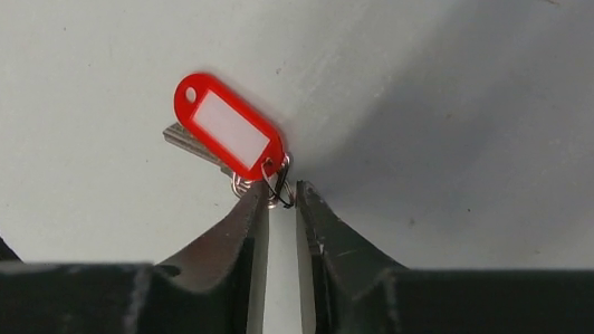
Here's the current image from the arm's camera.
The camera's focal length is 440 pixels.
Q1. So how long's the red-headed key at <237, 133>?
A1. 0.049 m

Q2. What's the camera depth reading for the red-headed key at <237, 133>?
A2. 0.156 m

